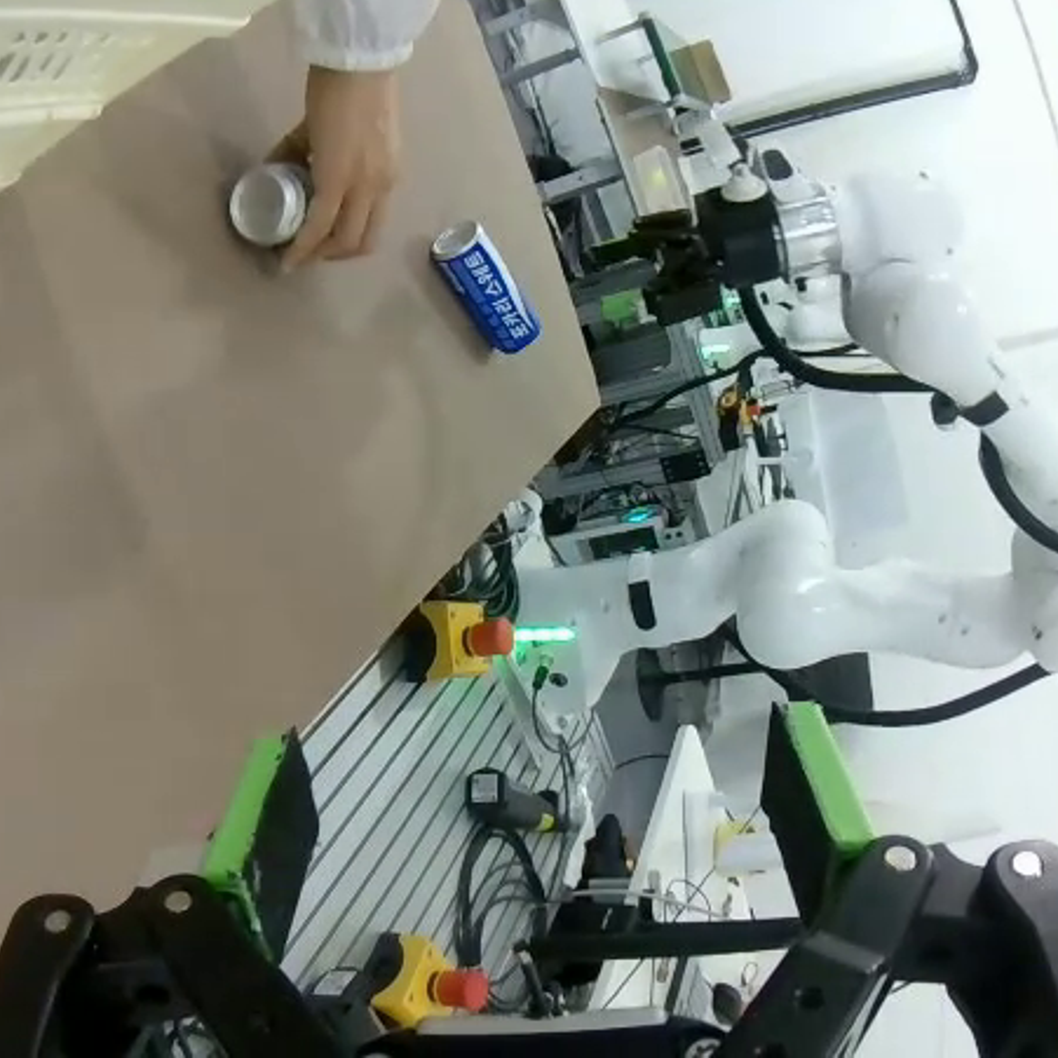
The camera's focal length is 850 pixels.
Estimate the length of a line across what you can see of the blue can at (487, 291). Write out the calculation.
True size ~ 13.5 cm
Opposite edges: (448, 229), (522, 346)
Size in the image = sqrt((522 - 448)**2 + (346 - 229)**2) = 138 px
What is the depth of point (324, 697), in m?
0.522
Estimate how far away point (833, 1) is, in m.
3.269
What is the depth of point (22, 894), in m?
0.303
